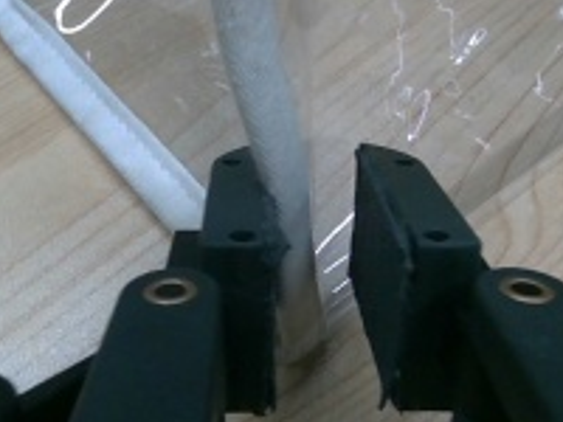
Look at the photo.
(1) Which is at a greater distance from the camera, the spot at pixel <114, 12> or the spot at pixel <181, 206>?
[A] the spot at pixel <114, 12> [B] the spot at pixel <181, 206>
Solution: [A] the spot at pixel <114, 12>
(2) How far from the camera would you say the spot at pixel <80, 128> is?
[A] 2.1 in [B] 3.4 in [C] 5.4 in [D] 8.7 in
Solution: [C] 5.4 in
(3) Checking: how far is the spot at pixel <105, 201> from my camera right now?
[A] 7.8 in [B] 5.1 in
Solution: [B] 5.1 in
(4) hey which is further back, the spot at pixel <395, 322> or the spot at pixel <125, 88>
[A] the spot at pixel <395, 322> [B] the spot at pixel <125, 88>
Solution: [B] the spot at pixel <125, 88>
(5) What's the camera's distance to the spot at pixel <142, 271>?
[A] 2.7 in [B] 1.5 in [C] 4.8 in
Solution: [C] 4.8 in
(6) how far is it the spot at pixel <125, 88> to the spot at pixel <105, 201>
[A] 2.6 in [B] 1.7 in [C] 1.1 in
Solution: [C] 1.1 in
